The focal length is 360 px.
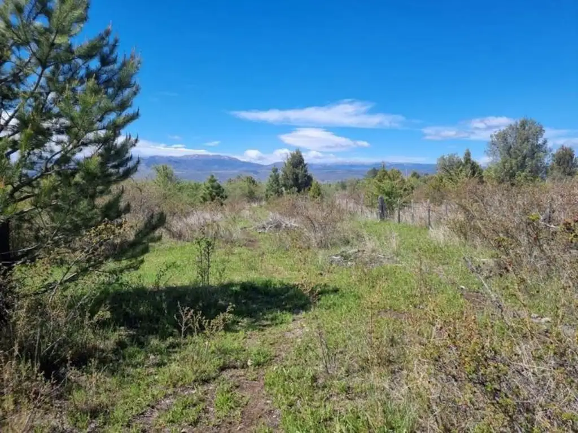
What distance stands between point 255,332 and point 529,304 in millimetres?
3496

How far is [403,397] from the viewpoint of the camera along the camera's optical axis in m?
2.72

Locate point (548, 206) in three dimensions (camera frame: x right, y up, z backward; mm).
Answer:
(4396, 177, -6074)

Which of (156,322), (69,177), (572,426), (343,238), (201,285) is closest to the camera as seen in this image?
(572,426)

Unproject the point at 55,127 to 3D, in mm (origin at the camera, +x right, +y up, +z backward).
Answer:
(-2635, 1004, -4055)

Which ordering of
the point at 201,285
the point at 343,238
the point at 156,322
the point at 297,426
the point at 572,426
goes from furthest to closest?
the point at 343,238 → the point at 201,285 → the point at 156,322 → the point at 297,426 → the point at 572,426

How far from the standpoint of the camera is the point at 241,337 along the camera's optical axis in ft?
14.8

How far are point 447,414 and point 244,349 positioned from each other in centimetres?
252

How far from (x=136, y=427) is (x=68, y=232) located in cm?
231

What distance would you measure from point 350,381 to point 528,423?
5.71 ft

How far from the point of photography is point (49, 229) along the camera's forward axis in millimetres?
3949

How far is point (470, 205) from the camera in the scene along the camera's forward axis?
7.40m

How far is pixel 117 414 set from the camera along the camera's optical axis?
2910 mm

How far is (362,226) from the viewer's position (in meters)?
13.2

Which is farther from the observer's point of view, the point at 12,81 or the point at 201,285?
the point at 201,285

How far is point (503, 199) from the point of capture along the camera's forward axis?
6891 millimetres

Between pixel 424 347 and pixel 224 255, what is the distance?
8.14 meters

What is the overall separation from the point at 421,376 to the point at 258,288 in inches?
184

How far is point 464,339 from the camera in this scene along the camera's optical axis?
6.80 ft

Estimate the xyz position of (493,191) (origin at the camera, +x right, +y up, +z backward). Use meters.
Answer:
(4.32, 0.52, -7.61)

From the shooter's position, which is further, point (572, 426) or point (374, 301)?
point (374, 301)

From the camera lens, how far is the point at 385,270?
702cm

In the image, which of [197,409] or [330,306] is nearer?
[197,409]
